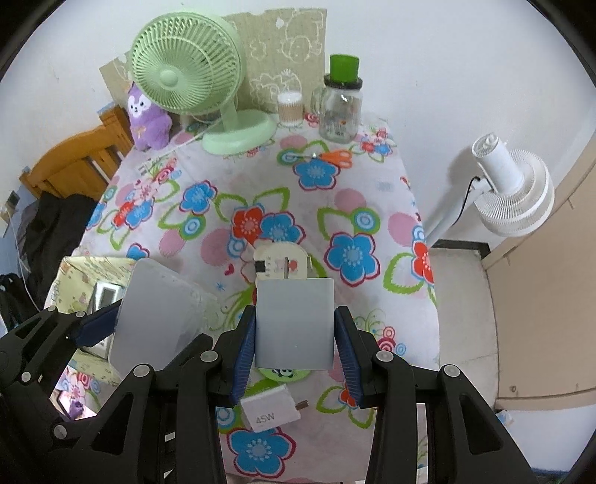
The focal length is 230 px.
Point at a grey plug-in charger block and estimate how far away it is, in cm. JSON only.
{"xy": [294, 309], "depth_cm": 10.6}
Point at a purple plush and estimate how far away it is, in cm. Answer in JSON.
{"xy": [149, 121], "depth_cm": 40.1}
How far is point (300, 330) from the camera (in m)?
0.103
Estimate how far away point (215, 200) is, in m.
0.374
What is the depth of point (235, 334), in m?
0.092
